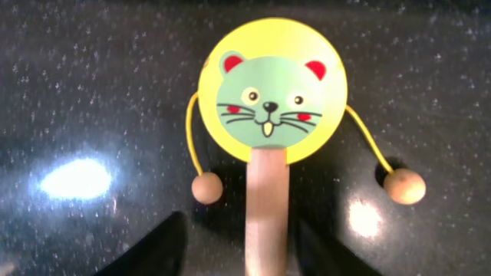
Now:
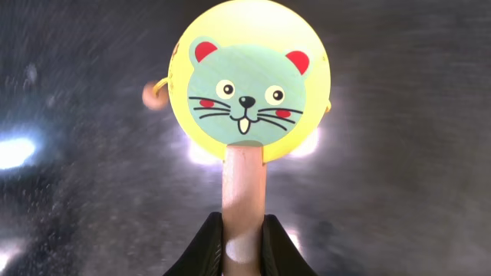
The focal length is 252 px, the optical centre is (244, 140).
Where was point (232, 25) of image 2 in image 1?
moved
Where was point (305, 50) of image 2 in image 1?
moved
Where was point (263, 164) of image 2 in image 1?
moved
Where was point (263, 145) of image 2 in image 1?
moved
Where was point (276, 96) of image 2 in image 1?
moved
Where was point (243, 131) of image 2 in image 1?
moved
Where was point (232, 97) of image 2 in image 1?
moved
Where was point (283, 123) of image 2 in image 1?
moved
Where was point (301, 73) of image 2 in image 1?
moved
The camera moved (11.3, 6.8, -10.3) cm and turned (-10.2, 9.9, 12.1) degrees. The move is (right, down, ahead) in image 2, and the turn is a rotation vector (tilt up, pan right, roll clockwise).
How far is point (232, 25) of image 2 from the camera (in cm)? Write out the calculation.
Match in image 1: it moved, so can't triangulate
Estimated depth ≈ 8.1 cm
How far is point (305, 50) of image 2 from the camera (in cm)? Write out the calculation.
Match in image 1: it moved, so can't triangulate
Estimated depth ≈ 8.0 cm
